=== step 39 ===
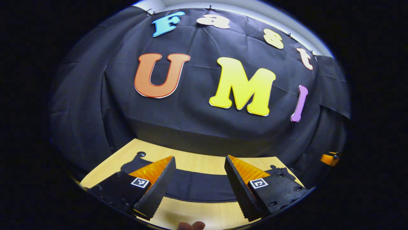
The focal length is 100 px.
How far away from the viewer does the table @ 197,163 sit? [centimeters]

50.7 centimetres.

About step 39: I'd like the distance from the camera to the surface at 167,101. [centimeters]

48.7 centimetres.

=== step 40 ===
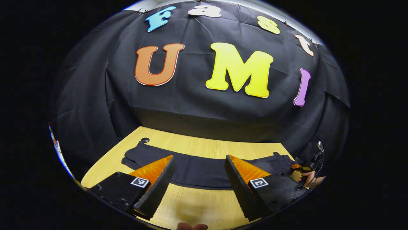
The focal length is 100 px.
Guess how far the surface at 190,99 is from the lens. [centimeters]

51.3 centimetres.

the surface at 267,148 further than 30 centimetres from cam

Yes.

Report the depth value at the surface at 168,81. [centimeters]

49.1 centimetres.

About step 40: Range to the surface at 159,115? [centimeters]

56.7 centimetres.

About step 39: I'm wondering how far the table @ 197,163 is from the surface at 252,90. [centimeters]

52.6 centimetres.

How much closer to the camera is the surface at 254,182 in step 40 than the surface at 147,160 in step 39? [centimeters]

36.3 centimetres.

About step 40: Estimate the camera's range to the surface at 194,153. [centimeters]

50.4 centimetres.

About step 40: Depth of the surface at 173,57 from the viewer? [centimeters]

44.3 centimetres.

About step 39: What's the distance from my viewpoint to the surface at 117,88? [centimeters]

43.9 centimetres.

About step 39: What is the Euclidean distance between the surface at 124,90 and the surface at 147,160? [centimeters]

46.8 centimetres.

